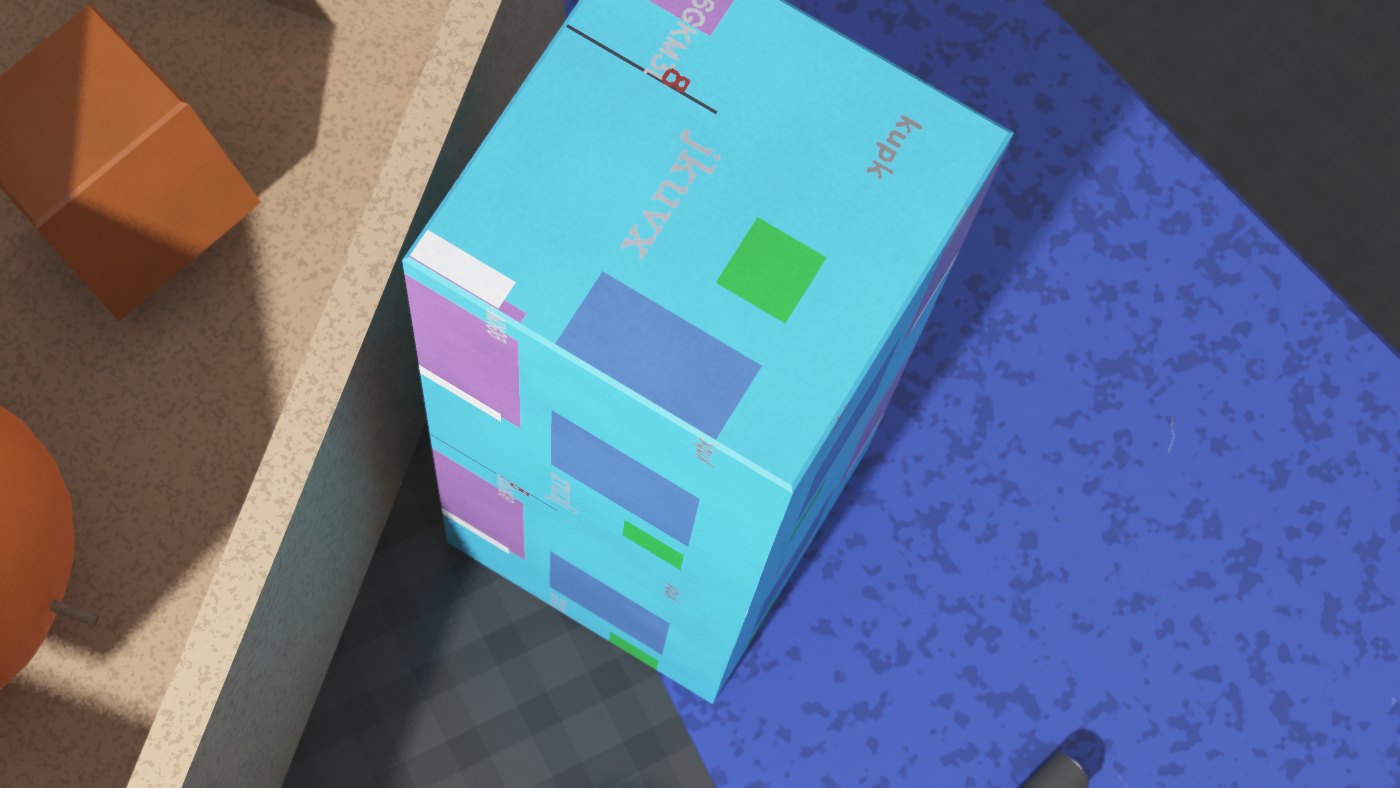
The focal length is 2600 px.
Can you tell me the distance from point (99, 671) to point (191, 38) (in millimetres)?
157

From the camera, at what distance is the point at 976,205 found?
444 mm

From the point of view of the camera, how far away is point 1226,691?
60.7 centimetres

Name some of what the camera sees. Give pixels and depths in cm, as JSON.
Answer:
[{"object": "block", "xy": [112, 162], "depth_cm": 56.3}]

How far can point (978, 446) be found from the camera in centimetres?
62.0

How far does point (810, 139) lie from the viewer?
42.1cm

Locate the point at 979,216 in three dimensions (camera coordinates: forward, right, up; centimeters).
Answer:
(63.6, 6.8, 4.3)

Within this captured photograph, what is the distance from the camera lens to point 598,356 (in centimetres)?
40.9

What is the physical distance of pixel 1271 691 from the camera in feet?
1.992

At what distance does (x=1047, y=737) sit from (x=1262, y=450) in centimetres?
8.8

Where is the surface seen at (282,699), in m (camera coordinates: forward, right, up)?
(0.546, -0.088, -0.064)

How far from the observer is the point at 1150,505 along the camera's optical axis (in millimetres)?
618

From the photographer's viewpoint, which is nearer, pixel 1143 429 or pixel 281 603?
pixel 281 603

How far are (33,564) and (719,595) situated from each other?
15.0cm

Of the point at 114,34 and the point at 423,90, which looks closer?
the point at 423,90

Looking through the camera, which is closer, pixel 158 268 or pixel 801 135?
pixel 801 135

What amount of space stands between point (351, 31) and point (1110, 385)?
204 millimetres

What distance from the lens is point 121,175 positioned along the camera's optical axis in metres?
0.566
